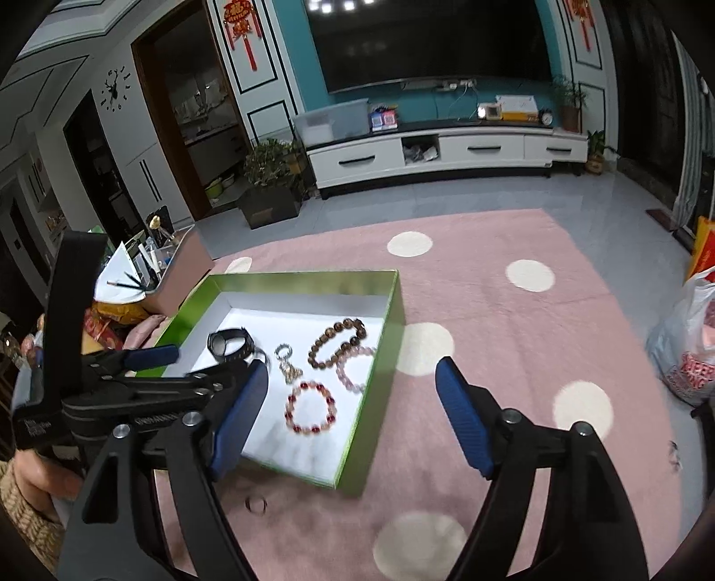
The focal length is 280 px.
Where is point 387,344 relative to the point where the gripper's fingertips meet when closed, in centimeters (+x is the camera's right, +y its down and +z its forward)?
(2.8, 1.0, 10.5)

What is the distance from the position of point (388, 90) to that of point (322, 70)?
480 millimetres

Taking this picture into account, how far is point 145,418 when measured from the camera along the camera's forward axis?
3.67 inches

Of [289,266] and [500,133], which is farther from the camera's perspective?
[500,133]

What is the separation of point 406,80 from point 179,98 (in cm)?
354.3

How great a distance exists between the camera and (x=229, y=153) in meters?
3.108

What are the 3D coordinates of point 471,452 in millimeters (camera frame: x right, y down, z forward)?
(38, 52, 71)

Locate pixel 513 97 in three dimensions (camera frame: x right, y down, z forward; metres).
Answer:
(1.164, -1.407, 1.379)

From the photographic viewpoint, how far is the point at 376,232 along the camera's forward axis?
0.484 metres

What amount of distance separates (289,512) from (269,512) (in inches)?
0.79

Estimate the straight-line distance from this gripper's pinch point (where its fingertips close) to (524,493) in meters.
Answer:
0.096

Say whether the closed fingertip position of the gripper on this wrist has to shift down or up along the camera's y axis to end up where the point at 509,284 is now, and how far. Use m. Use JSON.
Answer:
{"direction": "up", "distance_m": 0.045}

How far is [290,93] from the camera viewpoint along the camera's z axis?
1584 millimetres

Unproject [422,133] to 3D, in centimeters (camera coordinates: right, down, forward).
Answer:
(43.2, -97.5, 147.7)

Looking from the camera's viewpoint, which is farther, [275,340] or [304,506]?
[275,340]

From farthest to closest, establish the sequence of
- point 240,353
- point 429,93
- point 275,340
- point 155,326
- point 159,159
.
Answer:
1. point 159,159
2. point 429,93
3. point 155,326
4. point 275,340
5. point 240,353

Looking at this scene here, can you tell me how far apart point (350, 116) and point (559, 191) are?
1.453 meters

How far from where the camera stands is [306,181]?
6.281 ft

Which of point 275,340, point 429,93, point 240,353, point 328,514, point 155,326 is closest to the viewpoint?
point 328,514

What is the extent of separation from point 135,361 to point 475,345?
1.054ft

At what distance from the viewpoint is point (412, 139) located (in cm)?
159.6

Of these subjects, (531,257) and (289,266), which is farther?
(289,266)

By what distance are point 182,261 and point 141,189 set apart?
2776mm

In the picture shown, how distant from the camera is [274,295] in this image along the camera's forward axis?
35.4 cm

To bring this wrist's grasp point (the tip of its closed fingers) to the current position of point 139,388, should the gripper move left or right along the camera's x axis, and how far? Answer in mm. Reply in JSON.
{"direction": "left", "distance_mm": 107}

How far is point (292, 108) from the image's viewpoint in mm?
1662

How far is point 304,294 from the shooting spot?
0.335 metres
